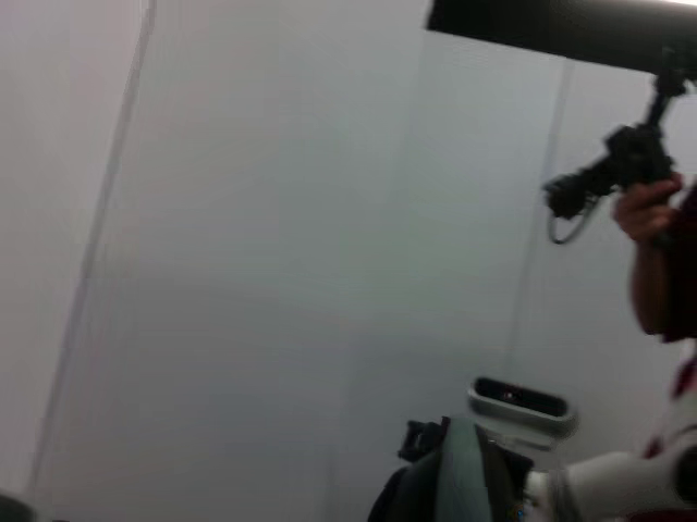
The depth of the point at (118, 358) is 88 centimetres.
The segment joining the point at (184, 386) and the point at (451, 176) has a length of 68 centimetres.
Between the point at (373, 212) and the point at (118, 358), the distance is 40 centimetres.
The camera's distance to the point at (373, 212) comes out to 95 centimetres.
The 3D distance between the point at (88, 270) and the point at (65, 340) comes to 10 centimetres.
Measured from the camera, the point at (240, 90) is 92 centimetres away.
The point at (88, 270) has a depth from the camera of 88 centimetres.
